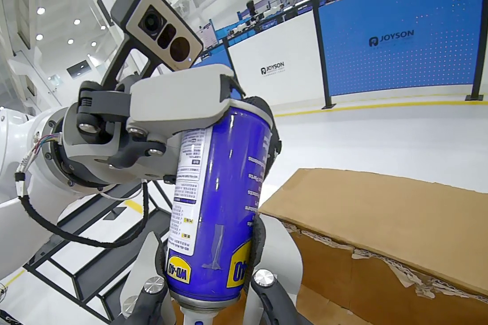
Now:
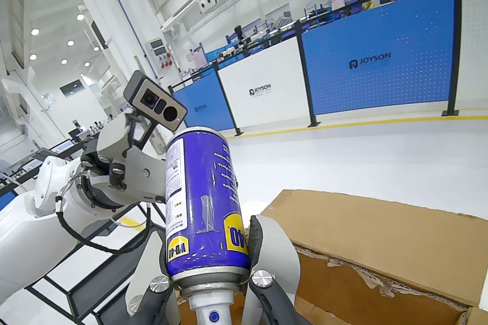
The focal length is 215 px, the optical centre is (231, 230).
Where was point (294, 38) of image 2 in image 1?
[310, 12]
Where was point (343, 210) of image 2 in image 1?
[371, 192]
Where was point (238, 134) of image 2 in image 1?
hidden
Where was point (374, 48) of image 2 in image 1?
[396, 24]
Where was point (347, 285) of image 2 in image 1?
[373, 280]
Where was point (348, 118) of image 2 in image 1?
[365, 100]
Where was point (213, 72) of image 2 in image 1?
[223, 50]
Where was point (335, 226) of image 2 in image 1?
[361, 211]
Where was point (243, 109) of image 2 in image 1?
[254, 89]
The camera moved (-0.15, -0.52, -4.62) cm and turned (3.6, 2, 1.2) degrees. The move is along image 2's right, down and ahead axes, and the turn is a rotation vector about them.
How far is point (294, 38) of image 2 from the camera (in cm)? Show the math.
Same point in image 1: (310, 12)
Lens distortion: too large to triangulate
Estimated depth ≈ 243.2 cm
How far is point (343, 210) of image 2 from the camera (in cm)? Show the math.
Same point in image 1: (371, 192)
Lens distortion: too large to triangulate
Estimated depth ≈ 32.6 cm
